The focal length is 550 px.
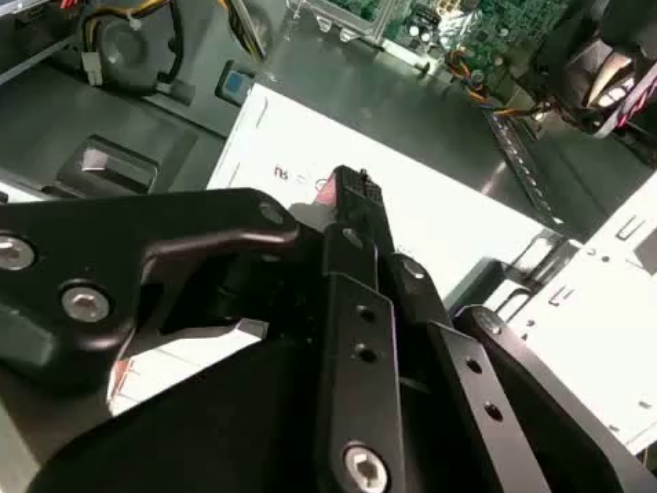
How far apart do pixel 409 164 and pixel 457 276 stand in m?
0.058

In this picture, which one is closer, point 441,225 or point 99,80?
point 441,225

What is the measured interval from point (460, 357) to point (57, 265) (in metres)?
0.066

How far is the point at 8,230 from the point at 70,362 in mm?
23

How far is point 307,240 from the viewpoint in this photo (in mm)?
118

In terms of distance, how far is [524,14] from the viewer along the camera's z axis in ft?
1.005

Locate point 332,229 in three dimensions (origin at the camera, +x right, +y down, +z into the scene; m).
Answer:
(0.001, -0.004, 0.124)

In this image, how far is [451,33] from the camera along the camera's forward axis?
0.313m

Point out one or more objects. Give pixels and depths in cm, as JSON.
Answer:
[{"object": "light grey fixture", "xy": [626, 322], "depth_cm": 46.0}]

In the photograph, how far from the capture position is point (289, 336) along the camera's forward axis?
95 mm

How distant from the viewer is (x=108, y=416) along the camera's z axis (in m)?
0.070

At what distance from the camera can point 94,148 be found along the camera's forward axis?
21.3 centimetres

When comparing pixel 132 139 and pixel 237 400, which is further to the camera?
pixel 132 139

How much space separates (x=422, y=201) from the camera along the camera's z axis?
21.9cm

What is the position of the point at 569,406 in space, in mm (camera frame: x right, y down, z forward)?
(44, 29, 101)

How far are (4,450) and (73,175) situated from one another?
0.573 feet

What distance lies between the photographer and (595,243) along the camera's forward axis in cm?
20.8

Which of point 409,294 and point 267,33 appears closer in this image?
point 409,294
